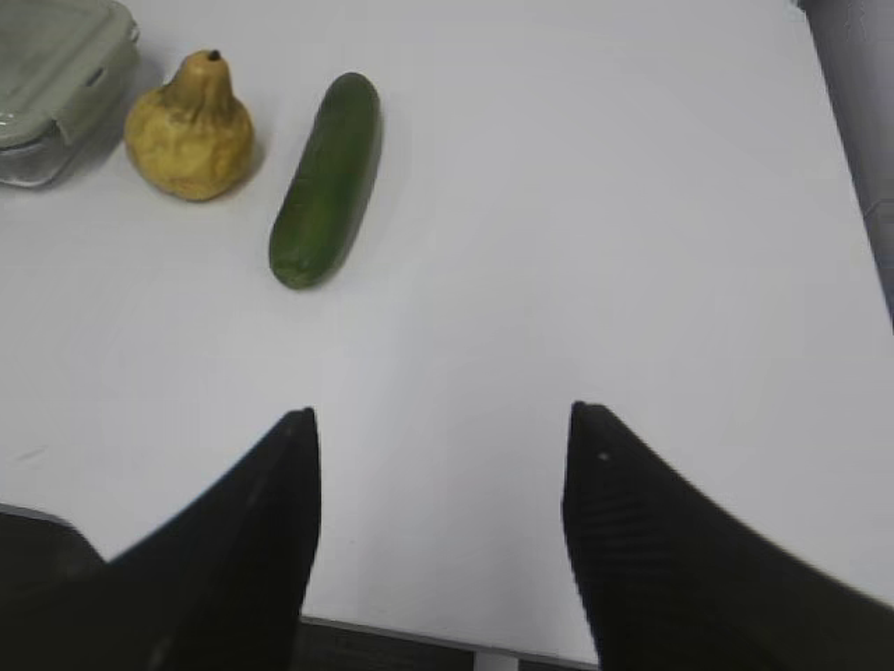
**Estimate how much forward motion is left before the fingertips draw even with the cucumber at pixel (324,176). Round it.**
Roughly 30 cm.

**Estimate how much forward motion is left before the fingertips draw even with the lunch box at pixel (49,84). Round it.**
Roughly 31 cm.

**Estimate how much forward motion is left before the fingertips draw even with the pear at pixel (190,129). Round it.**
Roughly 30 cm.

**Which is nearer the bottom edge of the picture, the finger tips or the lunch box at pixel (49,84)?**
The finger tips.

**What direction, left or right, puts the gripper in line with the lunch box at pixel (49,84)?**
Left.

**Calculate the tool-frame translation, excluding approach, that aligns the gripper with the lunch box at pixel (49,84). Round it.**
22 cm left, then 3 cm up.

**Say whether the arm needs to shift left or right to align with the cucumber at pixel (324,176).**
Left.

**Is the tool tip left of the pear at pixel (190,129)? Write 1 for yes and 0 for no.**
0

